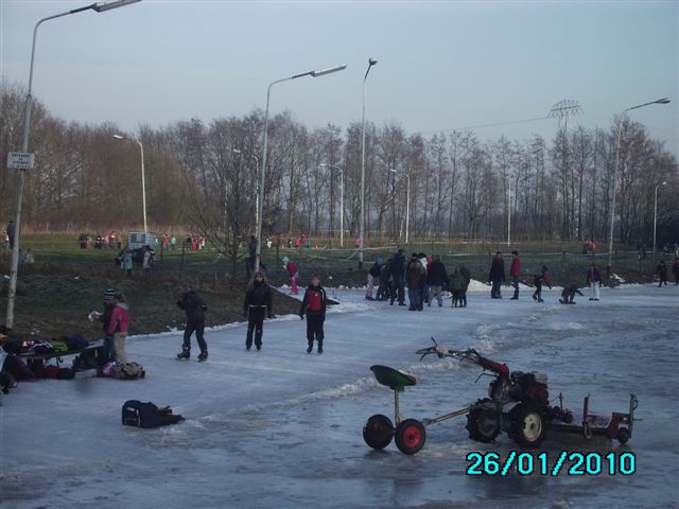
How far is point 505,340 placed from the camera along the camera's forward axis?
917 inches

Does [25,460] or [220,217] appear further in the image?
[220,217]

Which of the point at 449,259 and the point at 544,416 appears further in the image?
the point at 449,259

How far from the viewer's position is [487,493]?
8.73m

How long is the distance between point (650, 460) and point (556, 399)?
13.8ft

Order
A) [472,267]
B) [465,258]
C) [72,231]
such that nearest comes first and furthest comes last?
[472,267] → [465,258] → [72,231]

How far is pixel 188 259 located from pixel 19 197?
33.0m

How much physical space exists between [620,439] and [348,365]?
25.5 ft

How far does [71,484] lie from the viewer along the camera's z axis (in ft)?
29.3

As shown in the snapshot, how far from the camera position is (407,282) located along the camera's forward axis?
30031 millimetres

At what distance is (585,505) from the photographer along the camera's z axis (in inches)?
329

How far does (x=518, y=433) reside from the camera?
1039 cm

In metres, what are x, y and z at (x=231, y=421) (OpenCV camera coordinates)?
(-1.45, 2.24, 12.23)

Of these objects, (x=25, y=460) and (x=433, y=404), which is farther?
(x=433, y=404)

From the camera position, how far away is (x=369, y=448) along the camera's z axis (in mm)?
10656

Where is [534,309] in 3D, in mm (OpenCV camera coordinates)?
(7034, 1974, 32938)

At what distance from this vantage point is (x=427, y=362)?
18547mm

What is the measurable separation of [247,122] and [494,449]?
190 ft

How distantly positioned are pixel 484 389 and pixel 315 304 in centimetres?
463

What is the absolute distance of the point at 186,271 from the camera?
131 ft

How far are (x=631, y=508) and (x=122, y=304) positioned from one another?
999 cm

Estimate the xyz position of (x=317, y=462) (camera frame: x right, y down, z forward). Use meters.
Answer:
(-0.24, 2.28, 9.98)

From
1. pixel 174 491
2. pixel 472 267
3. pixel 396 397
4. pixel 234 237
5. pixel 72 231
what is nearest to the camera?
pixel 174 491
